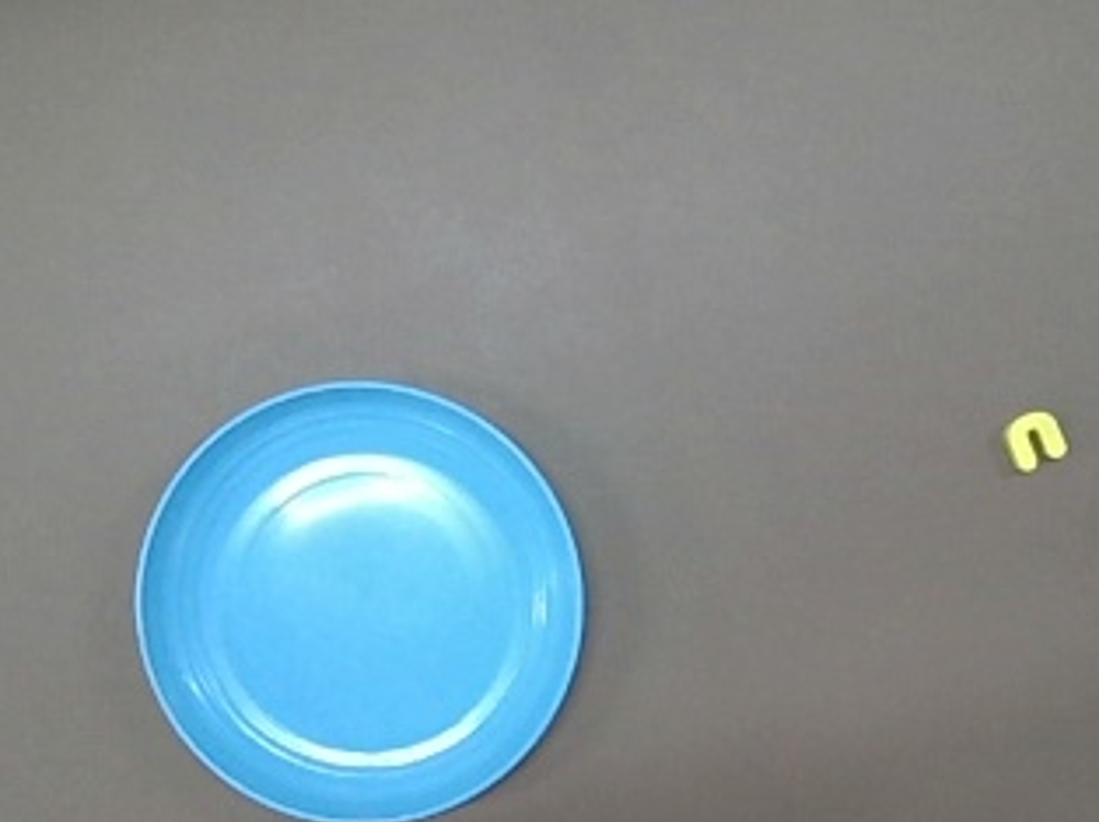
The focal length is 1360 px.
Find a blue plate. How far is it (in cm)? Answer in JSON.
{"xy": [358, 582], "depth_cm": 61.6}
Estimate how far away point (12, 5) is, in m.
0.61
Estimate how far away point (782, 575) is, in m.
0.62
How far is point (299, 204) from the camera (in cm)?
61.3
